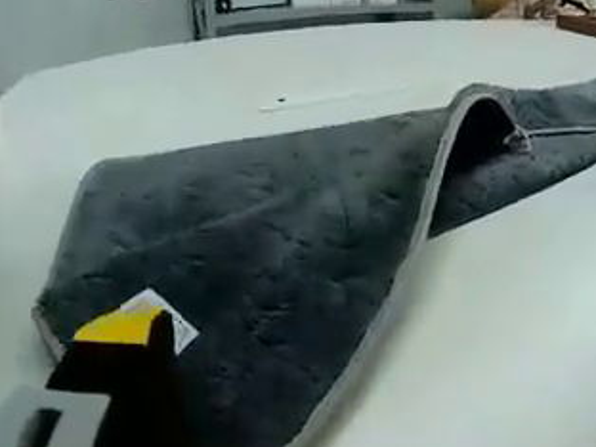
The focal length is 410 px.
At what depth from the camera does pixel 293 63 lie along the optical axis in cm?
63.6

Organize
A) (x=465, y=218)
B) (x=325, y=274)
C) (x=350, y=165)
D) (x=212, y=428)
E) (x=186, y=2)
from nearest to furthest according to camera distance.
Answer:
(x=212, y=428) → (x=325, y=274) → (x=465, y=218) → (x=350, y=165) → (x=186, y=2)

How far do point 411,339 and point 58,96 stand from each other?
0.66 m

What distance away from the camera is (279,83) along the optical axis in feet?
1.74

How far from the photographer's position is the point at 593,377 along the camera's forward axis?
13.1 cm

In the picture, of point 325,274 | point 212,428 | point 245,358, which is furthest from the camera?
point 325,274

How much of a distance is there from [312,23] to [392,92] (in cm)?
236.2

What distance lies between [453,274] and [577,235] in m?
0.09

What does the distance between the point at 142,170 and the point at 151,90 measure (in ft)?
0.96

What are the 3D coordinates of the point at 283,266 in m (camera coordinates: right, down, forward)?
(-0.007, 0.020, 0.191)

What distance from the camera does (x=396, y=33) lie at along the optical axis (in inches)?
34.59

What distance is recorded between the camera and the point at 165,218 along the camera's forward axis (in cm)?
24.5

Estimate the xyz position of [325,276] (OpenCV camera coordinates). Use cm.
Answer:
(1.2, 2.4, 18.7)

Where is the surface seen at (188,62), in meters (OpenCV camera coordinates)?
(-0.222, -0.290, 0.710)

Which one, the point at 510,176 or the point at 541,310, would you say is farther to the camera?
the point at 510,176

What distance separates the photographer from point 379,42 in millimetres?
767

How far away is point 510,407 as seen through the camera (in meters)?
0.13

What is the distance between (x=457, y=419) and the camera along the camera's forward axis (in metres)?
0.13

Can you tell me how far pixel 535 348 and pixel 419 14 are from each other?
2.96m

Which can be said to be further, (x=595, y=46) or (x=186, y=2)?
(x=186, y=2)

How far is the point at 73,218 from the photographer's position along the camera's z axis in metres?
0.26

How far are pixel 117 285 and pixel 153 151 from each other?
204 mm

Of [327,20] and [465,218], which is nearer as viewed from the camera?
[465,218]
